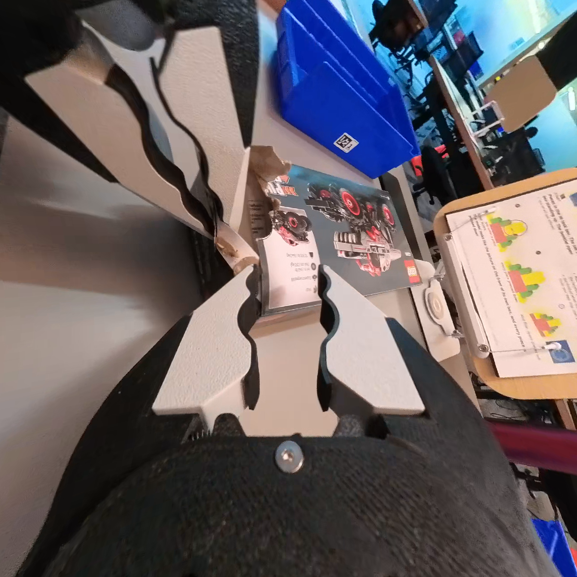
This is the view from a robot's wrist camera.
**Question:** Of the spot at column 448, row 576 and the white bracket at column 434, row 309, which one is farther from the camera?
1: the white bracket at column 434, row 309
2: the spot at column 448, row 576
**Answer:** 1: the white bracket at column 434, row 309

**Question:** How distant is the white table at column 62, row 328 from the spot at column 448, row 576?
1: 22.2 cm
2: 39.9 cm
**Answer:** 1: 22.2 cm

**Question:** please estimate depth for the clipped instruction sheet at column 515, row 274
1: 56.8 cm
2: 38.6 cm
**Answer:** 2: 38.6 cm

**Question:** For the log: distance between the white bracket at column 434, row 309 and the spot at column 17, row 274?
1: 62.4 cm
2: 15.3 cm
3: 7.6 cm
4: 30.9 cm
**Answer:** 1: 62.4 cm

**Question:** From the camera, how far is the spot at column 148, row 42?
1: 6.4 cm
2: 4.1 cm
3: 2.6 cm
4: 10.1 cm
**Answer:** 4: 10.1 cm

